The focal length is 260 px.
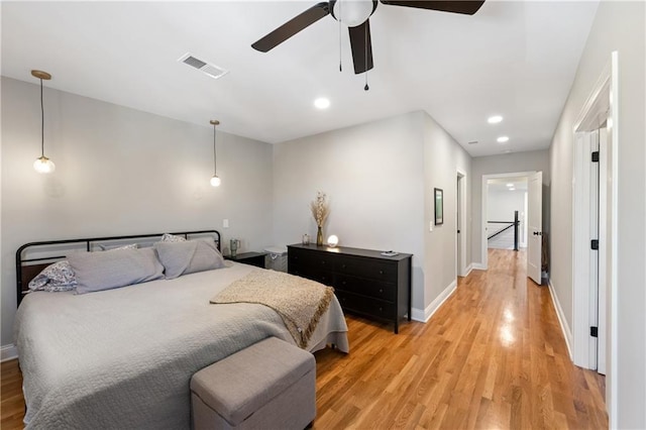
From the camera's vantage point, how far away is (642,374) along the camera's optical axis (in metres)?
1.04

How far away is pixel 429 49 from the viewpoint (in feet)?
6.59

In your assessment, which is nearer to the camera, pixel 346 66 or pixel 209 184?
pixel 346 66

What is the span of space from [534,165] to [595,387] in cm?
472

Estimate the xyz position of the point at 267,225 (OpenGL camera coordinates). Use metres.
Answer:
(-1.02, -0.20, -4.88)

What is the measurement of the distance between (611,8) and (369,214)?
2669 millimetres

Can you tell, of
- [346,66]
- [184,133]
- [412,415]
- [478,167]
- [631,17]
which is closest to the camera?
[631,17]

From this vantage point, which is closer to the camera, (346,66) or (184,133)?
(346,66)

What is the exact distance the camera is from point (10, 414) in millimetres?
1792

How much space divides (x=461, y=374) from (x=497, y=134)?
3740 millimetres

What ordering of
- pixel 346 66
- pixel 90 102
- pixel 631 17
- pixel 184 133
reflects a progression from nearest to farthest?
pixel 631 17 < pixel 346 66 < pixel 90 102 < pixel 184 133

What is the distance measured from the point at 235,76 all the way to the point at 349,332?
9.48 feet

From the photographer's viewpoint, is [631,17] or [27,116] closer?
[631,17]

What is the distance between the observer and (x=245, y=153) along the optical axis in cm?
447

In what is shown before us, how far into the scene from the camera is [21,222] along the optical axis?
247 cm

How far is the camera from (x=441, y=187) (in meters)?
3.87

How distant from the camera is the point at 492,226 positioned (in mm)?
11367

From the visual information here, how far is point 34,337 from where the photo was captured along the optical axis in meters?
1.53

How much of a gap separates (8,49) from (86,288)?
1.96 meters

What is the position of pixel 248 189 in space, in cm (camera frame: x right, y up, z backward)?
(-127, 44, -453)

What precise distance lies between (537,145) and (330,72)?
4869 mm

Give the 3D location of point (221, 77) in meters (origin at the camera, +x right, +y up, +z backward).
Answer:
(-0.94, 1.27, -2.44)

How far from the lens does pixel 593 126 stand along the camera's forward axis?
2.16 metres
